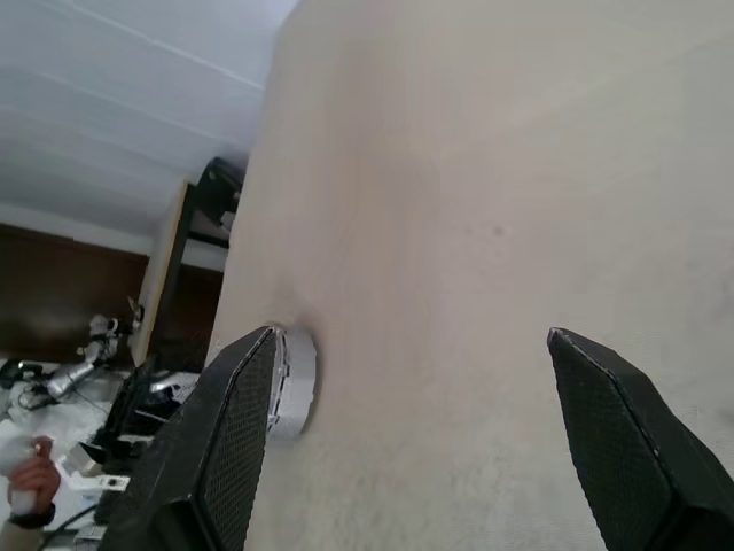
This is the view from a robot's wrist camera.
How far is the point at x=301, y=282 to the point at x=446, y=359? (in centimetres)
22.1
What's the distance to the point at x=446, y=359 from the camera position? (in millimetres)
236
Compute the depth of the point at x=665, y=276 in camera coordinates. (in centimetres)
14.7
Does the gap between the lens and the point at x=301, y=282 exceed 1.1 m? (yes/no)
no
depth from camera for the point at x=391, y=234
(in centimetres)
31.3
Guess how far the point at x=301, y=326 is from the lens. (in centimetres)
40.1
